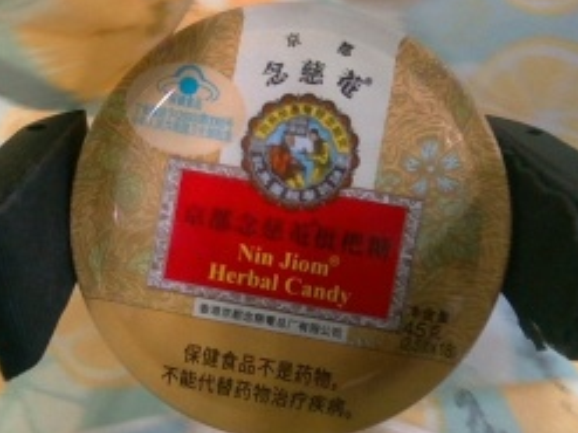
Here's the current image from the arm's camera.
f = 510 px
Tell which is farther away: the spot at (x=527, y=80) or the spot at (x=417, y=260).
The spot at (x=527, y=80)
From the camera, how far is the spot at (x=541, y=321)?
3.1 in
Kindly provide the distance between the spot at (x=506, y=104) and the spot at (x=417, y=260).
4.4 in
